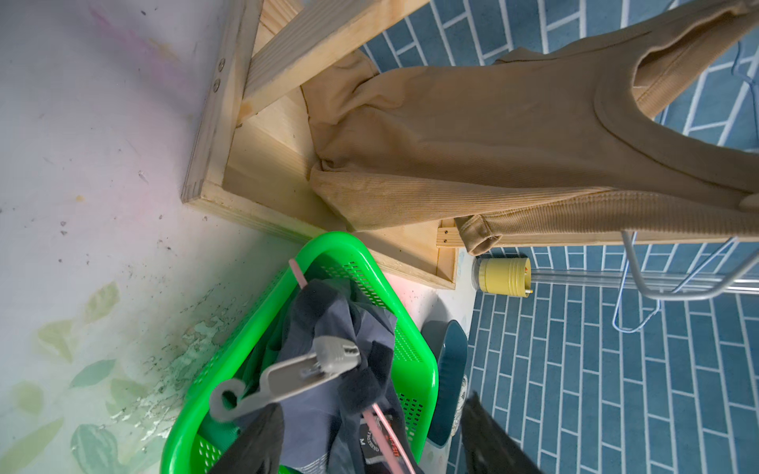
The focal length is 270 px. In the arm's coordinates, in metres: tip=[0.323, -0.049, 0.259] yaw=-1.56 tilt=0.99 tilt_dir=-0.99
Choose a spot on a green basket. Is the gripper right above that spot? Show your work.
Green basket: at (336, 255)
Going straight down, the gripper lands at: (160, 312)
Gap right in the image ≈ 0.149 m
Gap up in the image ≈ 0.047 m
Image right, in the arm's axes = (cos(yaw), sin(yaw)) = (cos(-1.56), sin(-1.56)) = (0.011, -1.000)
Image up, in the arm's axes = (-sin(yaw), cos(yaw)) = (1.000, 0.011)
Move = gap right × image right + gap up × image up = 0.149 × (0.011, -1.000) + 0.047 × (1.000, 0.011) = (0.049, -0.148) m
Target = tip + move = (0.323, -0.049) + (0.049, -0.148) = (0.372, -0.197) m
Distance to move = √(0.049² + (-0.148)²) = 0.156 m
Lined up (within 0.02 m)? 0.156 ≥ 0.02, so no
